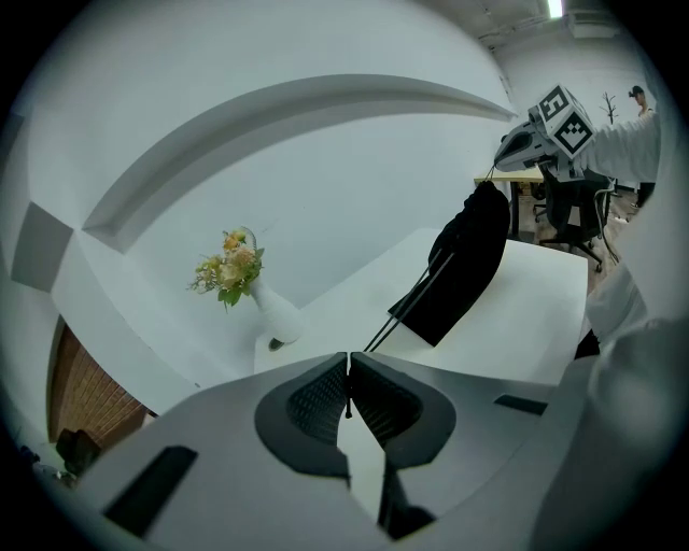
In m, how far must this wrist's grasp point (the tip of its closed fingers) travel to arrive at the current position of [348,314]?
0.319

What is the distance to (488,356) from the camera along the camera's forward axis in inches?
7.45

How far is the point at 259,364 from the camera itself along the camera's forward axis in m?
0.395

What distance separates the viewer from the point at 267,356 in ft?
1.353

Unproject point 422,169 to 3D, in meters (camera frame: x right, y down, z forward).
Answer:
(0.463, -0.633, 0.825)

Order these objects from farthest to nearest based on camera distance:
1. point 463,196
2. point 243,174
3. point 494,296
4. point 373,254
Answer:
point 463,196, point 373,254, point 243,174, point 494,296

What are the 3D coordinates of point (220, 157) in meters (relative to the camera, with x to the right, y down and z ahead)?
(-0.463, -0.434, 0.434)

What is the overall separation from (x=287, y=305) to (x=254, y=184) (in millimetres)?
474

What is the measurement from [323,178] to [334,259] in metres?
0.364

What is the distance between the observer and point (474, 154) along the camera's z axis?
1024 millimetres

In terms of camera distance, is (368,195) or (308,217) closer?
(308,217)

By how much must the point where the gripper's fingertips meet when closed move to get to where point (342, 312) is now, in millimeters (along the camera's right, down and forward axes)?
(-15, 52, 331)

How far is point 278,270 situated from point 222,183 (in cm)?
40.8

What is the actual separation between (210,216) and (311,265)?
45.2 centimetres

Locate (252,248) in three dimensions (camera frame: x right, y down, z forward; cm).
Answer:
(-21.7, -6.2, 34.7)

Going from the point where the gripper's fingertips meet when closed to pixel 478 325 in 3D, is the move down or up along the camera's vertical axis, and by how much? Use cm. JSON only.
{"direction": "down", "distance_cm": 3.9}

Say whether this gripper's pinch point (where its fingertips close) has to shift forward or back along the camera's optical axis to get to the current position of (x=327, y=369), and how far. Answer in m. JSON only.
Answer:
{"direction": "back", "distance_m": 0.030}

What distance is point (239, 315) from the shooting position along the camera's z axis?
24.44 inches

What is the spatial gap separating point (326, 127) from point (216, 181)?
50.0 centimetres

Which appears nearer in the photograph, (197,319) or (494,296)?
(494,296)

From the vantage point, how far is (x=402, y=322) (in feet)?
1.061

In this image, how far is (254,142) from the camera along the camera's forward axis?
1.542 ft

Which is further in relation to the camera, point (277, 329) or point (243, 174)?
point (243, 174)

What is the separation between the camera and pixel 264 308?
14.71 inches

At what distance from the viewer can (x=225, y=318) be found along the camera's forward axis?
59.7cm

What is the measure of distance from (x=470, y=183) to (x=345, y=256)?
131.3 cm

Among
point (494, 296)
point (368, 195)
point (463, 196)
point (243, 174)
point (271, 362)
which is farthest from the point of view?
point (463, 196)
